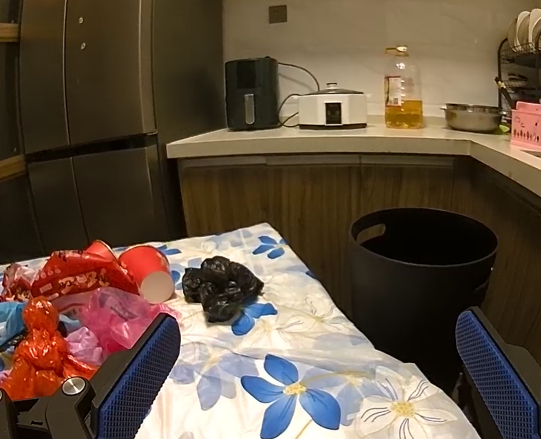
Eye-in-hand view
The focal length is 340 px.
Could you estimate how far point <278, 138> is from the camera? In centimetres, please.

100

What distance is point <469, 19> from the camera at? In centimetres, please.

114

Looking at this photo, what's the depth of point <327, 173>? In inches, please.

40

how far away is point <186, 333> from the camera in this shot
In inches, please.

15

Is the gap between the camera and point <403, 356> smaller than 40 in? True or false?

True.

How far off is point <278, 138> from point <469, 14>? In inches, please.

44

